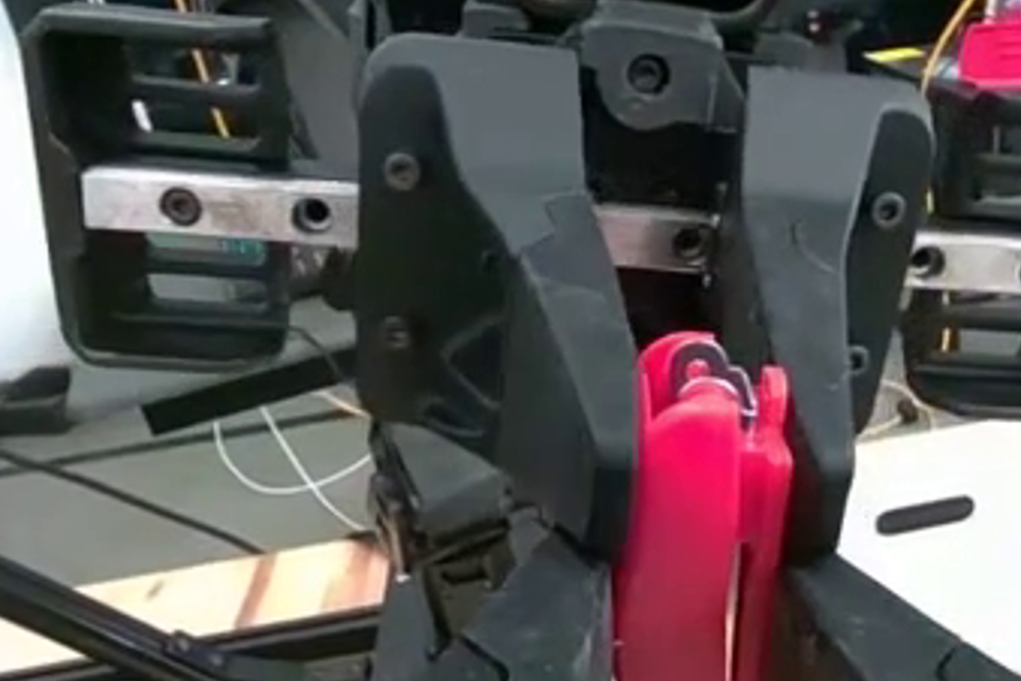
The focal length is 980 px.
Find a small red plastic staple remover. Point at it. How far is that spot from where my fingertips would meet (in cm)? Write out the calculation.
Where the fingertips would meet: pixel (691, 549), depth ≈ 10.9 cm
Small red plastic staple remover: pixel (694, 568), depth ≈ 9.1 cm
Ahead = object depth − fingertip depth = 9.1 − 10.9 = -1.8 cm
Right of the fingertips ≈ -0.1 cm
Down from the fingertips ≈ -0.1 cm
Total distance = √(ahead² + right² + down²) = √((-1.8)² + (-0.1)² + (-0.1)²) = 1.8 cm
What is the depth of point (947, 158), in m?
0.168
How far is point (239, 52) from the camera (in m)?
0.148
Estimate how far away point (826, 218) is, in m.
0.133
